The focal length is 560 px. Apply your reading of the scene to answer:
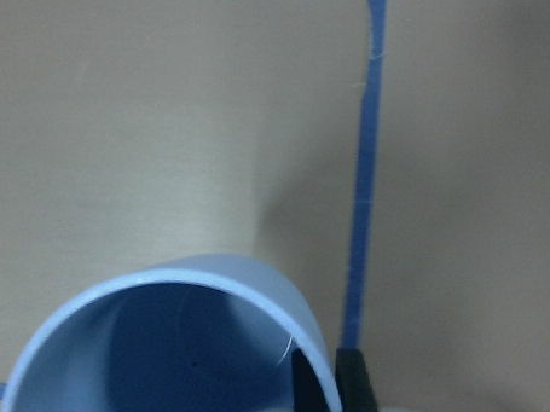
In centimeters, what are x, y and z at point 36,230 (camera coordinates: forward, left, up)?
(32.4, 13.6, -1.4)

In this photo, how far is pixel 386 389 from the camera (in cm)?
31.7

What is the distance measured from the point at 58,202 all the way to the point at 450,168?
220mm

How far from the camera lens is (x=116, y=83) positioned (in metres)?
0.31

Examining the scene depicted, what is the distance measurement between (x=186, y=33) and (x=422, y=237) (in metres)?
0.17

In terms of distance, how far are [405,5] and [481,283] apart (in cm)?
15.6

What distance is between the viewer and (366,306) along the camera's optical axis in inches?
12.31

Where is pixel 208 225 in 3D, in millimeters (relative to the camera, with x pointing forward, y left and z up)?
(315, 37, -11)

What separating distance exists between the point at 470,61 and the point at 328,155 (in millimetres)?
91

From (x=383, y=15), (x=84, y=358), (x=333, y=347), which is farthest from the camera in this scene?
(x=333, y=347)

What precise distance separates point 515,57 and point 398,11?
0.219 ft

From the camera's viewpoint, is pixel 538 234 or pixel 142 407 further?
pixel 538 234

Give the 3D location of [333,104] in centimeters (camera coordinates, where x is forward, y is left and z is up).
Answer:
(30.2, -3.2, 5.5)

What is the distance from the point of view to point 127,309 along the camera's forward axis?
0.20m

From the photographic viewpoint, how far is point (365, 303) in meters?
0.31

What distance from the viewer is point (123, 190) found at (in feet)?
1.04

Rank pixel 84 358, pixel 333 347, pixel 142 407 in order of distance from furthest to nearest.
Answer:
1. pixel 333 347
2. pixel 142 407
3. pixel 84 358

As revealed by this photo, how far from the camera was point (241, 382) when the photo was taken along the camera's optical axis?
0.24 metres

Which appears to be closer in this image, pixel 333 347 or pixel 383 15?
pixel 383 15

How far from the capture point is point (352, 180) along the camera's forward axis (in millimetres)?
306

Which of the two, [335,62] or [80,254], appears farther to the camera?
[80,254]

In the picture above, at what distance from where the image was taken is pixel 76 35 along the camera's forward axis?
310 millimetres

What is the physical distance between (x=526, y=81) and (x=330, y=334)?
0.17 meters
